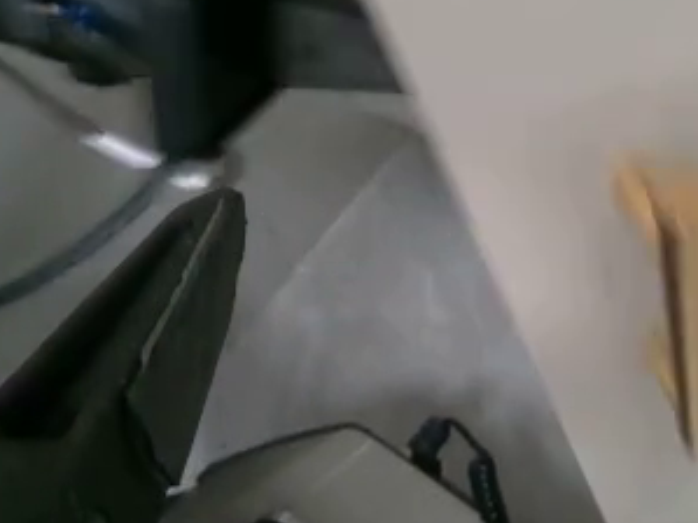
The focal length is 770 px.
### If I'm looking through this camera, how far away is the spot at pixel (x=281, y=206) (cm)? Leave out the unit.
106.5

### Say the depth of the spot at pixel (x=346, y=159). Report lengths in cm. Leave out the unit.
110.8

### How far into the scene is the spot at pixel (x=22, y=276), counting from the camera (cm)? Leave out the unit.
86.2

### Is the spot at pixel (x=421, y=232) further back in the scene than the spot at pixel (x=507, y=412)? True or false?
True.

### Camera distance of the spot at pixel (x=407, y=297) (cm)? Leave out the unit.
101.9

